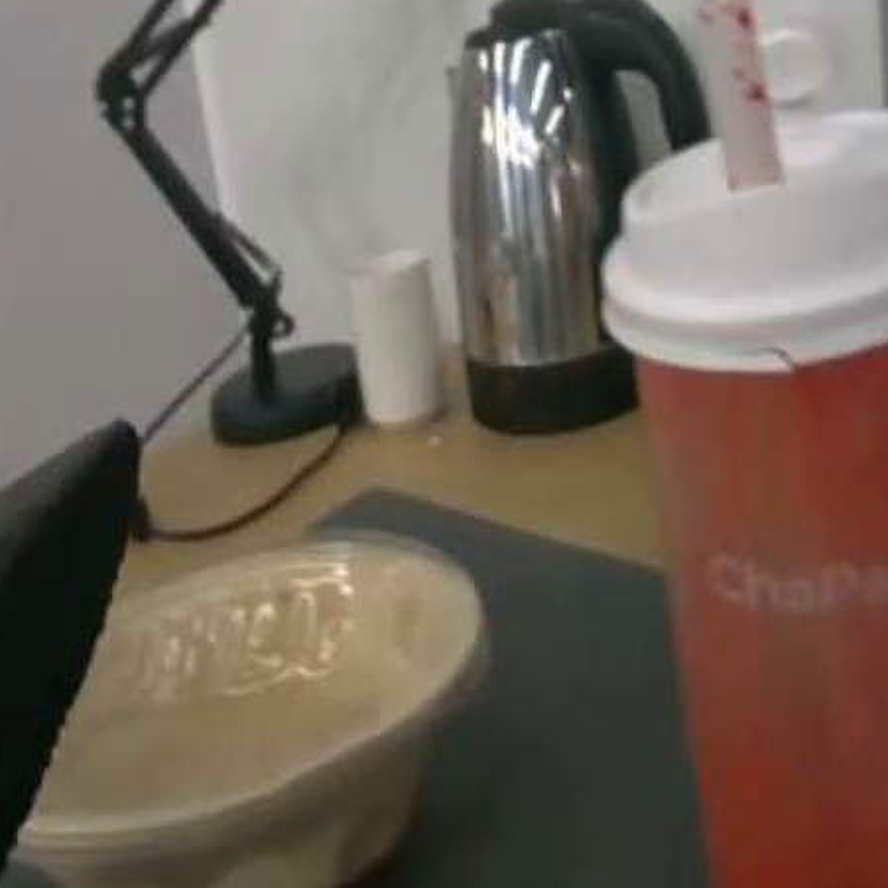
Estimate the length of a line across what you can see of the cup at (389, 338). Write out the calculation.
Actual size ≈ 6.6 cm
Edges: (355, 343), (437, 333)
Size in the image = √((437 − 355)² + (343 − 333)²) = 83 px
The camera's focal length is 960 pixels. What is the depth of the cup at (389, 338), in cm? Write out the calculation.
Distance from the camera = focal length × actual size / size in the image = 960 × 6.6 / 83 = 76.3 cm
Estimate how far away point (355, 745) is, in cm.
30.8
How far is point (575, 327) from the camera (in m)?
0.69
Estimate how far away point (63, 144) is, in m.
1.17
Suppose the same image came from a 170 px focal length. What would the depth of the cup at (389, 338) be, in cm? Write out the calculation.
Distance from the camera = focal length × actual size / size in the image = 170 × 6.6 / 83 = 13.5 cm
